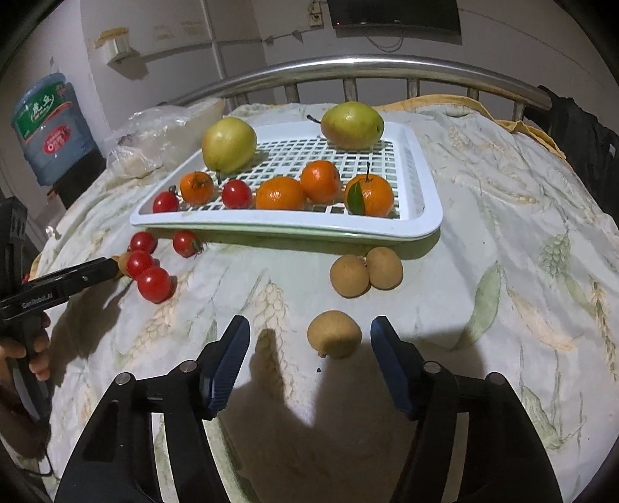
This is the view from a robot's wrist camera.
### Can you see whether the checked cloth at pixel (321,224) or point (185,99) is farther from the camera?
This image doesn't seem to have a checked cloth in it.

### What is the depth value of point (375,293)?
14.8 cm.

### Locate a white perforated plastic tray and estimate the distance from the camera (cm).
(421,174), 18.0 cm

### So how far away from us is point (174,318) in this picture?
About 15.5 cm.

